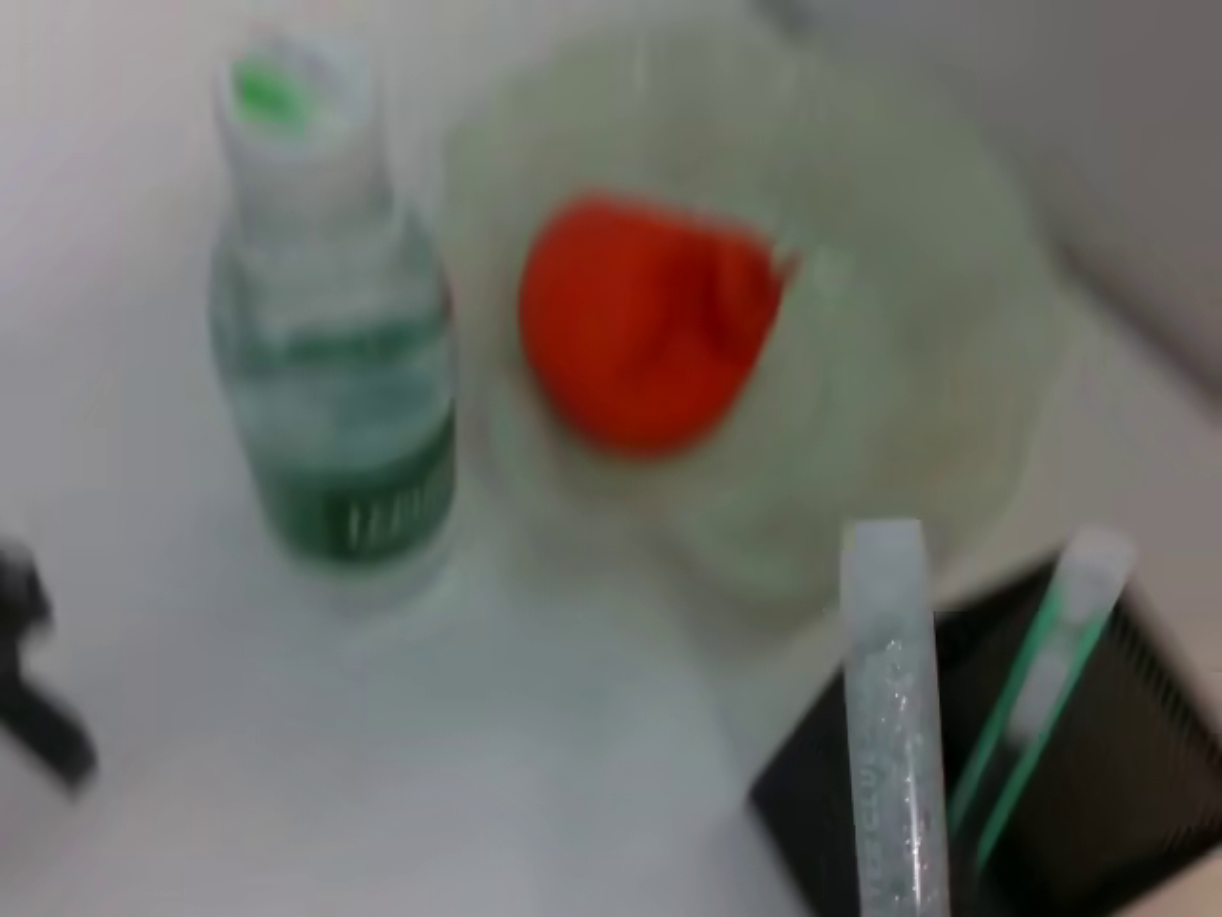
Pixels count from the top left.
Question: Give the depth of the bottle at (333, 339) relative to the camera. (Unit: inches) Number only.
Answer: 10.5

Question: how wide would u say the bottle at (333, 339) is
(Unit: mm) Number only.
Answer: 54

